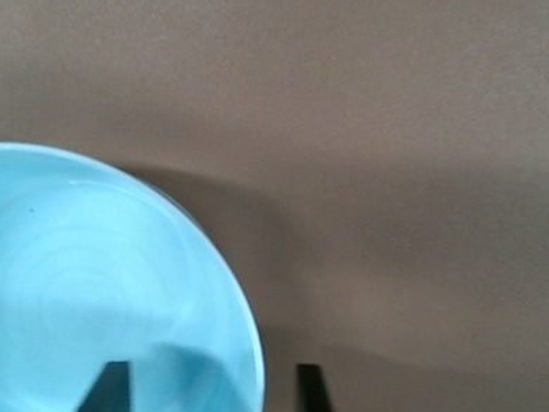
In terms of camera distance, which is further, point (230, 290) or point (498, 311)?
point (498, 311)

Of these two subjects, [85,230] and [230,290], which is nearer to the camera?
[230,290]

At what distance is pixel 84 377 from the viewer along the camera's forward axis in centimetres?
17.5

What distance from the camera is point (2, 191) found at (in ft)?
0.51

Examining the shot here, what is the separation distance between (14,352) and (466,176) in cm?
15.5

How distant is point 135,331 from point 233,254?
4.0 centimetres

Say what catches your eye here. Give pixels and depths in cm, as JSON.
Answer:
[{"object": "blue bowl", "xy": [10, 308], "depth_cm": 17.0}]

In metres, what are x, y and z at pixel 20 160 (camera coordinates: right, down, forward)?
(-0.065, -0.012, 0.135)

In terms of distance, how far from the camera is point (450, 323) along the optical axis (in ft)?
0.58

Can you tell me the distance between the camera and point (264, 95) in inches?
6.36

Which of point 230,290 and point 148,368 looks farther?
point 148,368

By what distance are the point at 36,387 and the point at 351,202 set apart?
12.0 cm

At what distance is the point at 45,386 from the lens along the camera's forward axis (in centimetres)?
17.6

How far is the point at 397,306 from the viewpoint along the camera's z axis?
17.5 centimetres

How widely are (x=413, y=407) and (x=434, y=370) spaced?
14 millimetres

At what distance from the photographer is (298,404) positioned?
0.480 ft

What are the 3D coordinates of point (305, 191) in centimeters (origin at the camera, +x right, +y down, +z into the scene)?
(1.0, -0.5, 16.7)

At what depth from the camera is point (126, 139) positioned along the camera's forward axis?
0.538 ft
